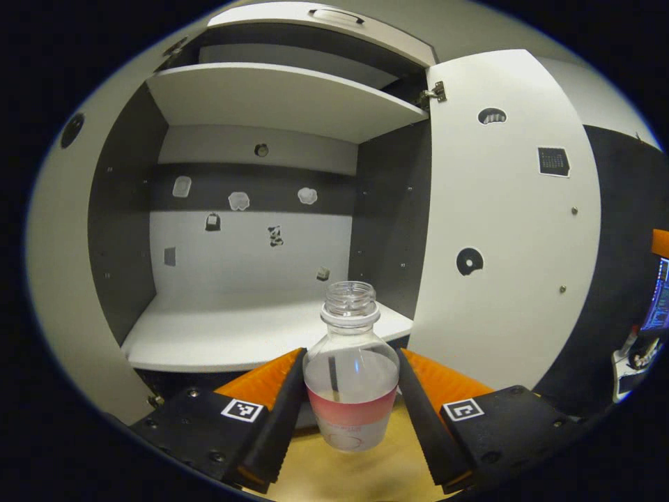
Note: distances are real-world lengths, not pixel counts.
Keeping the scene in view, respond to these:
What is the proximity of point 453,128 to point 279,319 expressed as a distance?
450 mm

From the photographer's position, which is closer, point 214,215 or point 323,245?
point 214,215

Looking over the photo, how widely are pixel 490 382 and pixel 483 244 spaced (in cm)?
20.9

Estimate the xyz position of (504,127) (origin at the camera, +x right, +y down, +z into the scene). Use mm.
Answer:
(214, -185, 182)

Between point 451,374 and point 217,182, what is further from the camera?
point 217,182

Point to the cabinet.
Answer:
[256, 335]

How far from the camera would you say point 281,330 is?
31.4 cm

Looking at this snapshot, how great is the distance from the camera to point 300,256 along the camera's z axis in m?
0.501

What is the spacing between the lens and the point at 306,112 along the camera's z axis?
0.349 metres

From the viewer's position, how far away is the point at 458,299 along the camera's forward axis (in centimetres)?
25.8

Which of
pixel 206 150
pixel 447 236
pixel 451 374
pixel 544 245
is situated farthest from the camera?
pixel 206 150

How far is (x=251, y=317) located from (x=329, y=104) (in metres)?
0.442

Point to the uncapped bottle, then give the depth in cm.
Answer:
[351,373], 9.8 cm

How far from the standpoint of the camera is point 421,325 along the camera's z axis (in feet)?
1.025

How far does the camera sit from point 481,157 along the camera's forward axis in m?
0.223

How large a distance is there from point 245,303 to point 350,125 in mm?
466

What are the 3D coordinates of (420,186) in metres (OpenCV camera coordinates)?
(0.141, -0.122, 0.335)

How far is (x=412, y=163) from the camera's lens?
0.349 m

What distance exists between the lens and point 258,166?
425 mm
